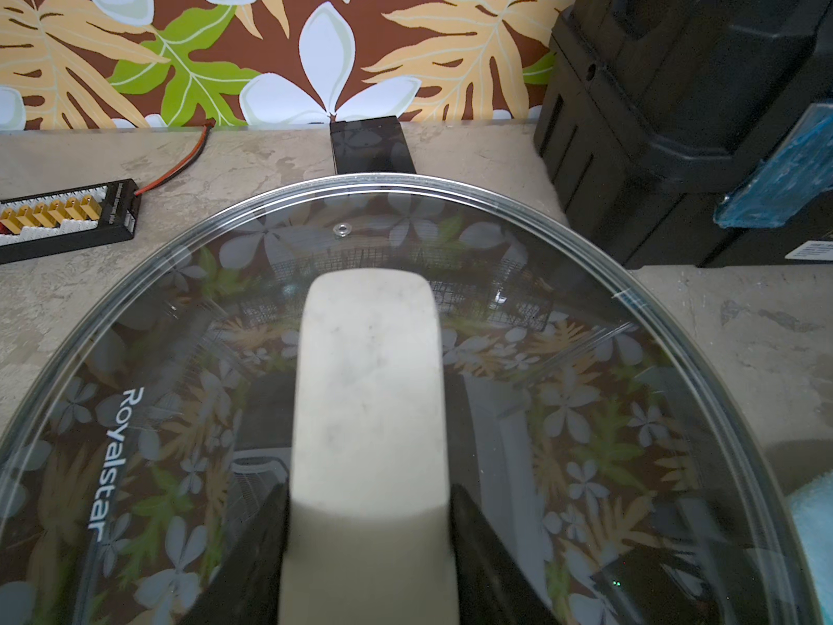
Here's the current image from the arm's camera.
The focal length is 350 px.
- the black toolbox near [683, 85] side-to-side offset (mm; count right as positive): 174
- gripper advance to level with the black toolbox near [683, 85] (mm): 164
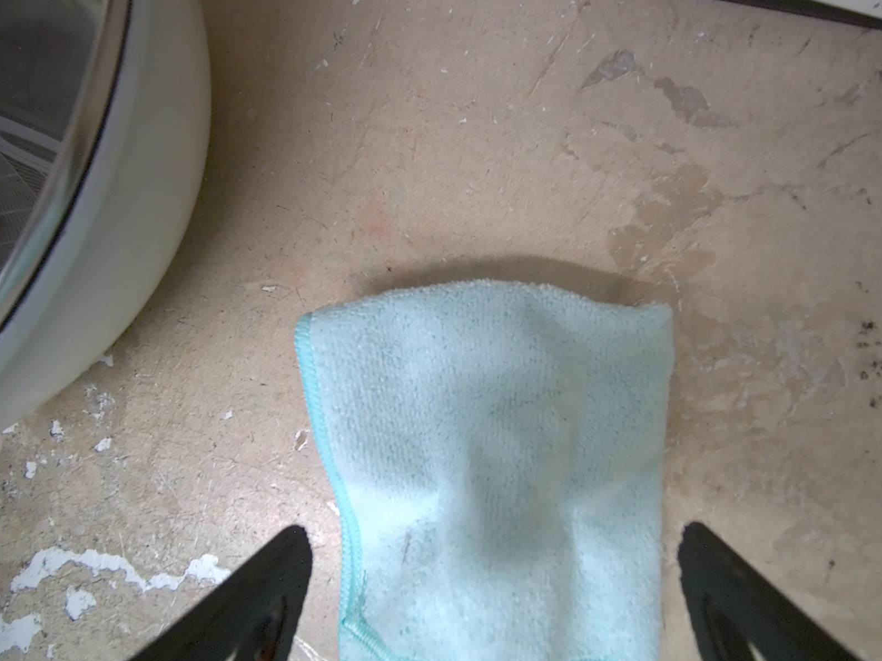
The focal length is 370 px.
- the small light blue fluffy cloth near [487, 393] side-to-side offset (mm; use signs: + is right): -2
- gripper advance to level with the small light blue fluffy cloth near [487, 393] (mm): 56
